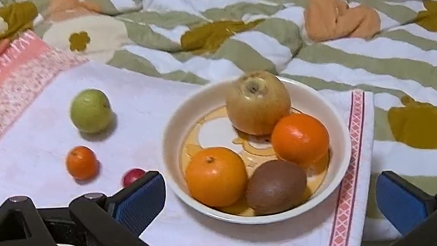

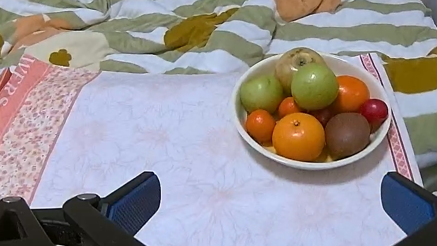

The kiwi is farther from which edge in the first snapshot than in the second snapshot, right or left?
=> Right.
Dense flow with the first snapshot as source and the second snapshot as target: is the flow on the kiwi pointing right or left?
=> Right.
